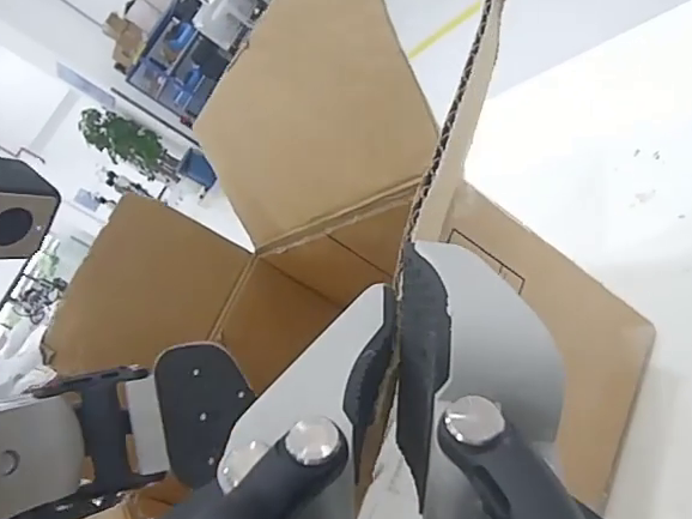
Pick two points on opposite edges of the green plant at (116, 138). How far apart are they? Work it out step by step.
Physical size ≈ 114.4 cm
Edge pixels: (79, 124), (164, 157)
Size in the image = √((164 − 79)² + (157 − 124)²) = 91 px
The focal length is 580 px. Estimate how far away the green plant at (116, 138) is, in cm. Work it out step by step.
Distance from the camera = focal length × physical size ÷ size in the image = 580 × 114.4 ÷ 91 = 729.1 cm
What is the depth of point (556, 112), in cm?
52.8
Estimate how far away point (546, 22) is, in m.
2.117
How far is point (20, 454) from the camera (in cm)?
20.5
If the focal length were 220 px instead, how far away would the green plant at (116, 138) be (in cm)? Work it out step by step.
Distance from the camera = focal length × physical size ÷ size in the image = 220 × 114.4 ÷ 91 = 276.6 cm
